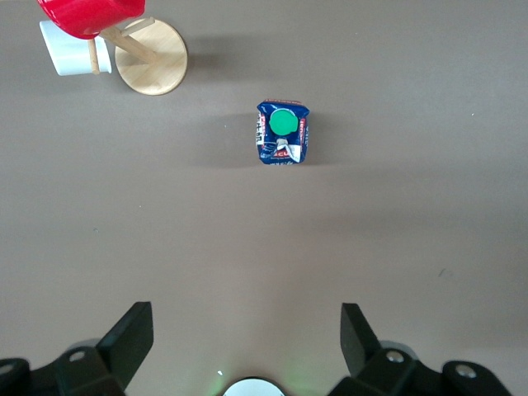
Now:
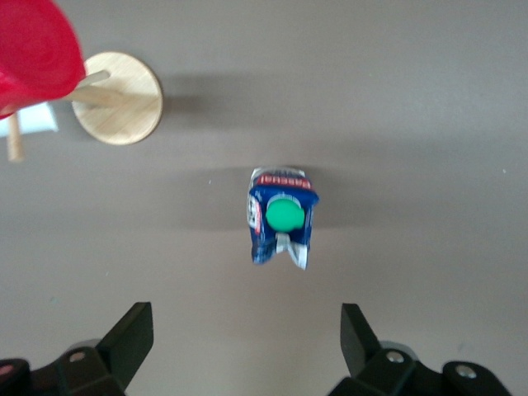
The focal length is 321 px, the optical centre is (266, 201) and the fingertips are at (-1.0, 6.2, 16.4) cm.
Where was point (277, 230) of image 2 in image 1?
[278, 135]
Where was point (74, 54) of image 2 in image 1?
out of view
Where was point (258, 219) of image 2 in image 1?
[264, 130]
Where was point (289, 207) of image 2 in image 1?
[287, 116]
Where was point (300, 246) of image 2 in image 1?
[295, 145]
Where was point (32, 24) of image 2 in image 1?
out of view
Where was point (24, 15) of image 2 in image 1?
out of view
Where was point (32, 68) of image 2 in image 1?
out of view
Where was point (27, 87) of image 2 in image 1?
[117, 4]
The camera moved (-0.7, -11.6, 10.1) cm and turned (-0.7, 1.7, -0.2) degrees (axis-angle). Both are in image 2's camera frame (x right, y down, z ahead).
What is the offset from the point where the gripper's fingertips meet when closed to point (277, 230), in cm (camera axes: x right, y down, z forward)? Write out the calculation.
In image 1: (278, 135)
Lens distortion: small
Corrected for the turn = (278, 135) rotated by (0.7, -1.7, 0.2) degrees = (269, 131)
Disparity in y = 131 - 230 = -99 px
Pixels from centre = 131 - 201 = -70 px
Depth = (focal length × move down - pixels from centre × move ahead) / disparity = (321 × (-11.6) - (-70) × 10.1) / (-99) = (-3723.6 - (-707)) / (-99) = -3016.6 / (-99) = 30.5 cm
Right of the camera = (x - centre x) × depth / focal length = (277 - 266) × 30.5 / 321 = 1.0 cm
Down from the camera = (y - centre y) × depth / focal length = (230 - 201) × 30.5 / 321 = 2.8 cm
From the fingertips = (right, down, depth) - fingertips = (1.0, 2.8, 30.5) - (-1.0, 6.2, 16.4) = (2.0, -3.4, 14.1) cm
Between the fingers? no
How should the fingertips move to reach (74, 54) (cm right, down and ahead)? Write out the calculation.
In image 1: out of view, so can't triangulate
Depth ≈ 20.3 cm
Right of the camera ≈ -12.3 cm
Down from the camera ≈ -9.5 cm
From the fingertips = (right, down, depth) - fingertips = (-12.3, -9.5, 20.3) - (-1.0, 6.2, 16.4) = (-11.3, -15.7, 3.9) cm
Between the fingers? no
